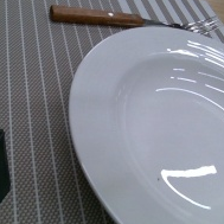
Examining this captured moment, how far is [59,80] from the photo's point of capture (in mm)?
213

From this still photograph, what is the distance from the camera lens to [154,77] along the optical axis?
219 mm

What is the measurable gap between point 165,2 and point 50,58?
20.2 centimetres

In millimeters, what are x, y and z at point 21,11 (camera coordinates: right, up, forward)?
(-88, 98, 254)

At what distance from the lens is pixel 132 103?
201 mm

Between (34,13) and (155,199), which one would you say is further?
(34,13)

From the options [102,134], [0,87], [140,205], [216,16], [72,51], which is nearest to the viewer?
[140,205]

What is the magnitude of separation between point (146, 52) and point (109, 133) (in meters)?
0.089

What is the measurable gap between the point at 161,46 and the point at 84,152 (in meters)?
0.129

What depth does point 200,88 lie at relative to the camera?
0.770 ft

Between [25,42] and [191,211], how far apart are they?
191 mm

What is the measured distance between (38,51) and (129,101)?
0.305ft

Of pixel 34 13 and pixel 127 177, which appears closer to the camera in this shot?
pixel 127 177

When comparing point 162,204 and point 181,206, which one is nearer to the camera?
point 162,204

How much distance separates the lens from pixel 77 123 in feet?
0.497

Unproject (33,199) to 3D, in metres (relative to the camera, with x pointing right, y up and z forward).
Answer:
(-0.046, -0.052, 0.150)

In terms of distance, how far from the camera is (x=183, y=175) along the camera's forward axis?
182 mm

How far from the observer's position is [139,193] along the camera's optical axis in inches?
5.51

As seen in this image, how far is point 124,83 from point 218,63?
0.101 meters

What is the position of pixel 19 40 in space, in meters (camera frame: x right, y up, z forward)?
(-0.081, 0.062, 0.227)

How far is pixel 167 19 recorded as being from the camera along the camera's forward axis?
1.064 feet

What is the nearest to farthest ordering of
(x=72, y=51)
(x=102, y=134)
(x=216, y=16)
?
(x=102, y=134) → (x=72, y=51) → (x=216, y=16)

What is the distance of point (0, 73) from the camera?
0.656ft
